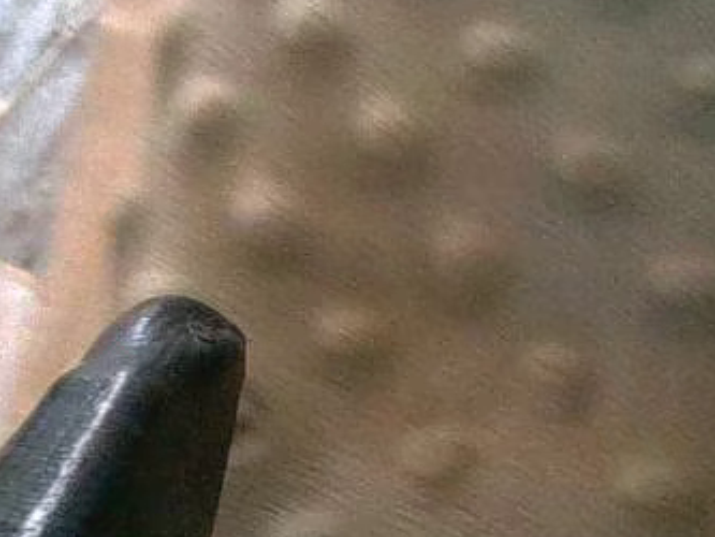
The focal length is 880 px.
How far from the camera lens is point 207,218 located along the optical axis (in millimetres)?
109

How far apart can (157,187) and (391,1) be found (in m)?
0.04

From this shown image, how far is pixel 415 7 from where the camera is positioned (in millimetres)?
109

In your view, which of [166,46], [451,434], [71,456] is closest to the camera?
[71,456]

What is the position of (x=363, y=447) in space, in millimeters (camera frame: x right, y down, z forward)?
(1, 20, 98)

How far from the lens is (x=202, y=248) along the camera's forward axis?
4.26 inches

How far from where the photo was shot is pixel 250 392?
0.337ft

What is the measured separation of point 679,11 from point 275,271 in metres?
0.06

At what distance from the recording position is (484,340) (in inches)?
3.92

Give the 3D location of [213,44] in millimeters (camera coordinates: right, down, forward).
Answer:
(-18, -28, 115)

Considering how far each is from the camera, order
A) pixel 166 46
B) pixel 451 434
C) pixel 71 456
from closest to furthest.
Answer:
pixel 71 456 < pixel 451 434 < pixel 166 46

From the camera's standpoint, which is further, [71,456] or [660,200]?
[660,200]

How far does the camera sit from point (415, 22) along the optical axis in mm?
108

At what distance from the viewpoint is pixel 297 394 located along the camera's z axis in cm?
10.2

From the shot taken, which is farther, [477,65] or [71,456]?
[477,65]

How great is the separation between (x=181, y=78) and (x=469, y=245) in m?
0.04

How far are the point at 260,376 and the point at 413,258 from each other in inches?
0.88

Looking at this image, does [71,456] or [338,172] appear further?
[338,172]

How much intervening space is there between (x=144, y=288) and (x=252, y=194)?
0.058 feet

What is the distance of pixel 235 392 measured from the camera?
0.302ft

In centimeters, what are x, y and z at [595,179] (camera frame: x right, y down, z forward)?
(2.8, -1.0, 10.0)

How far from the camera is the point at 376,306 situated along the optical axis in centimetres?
10.3
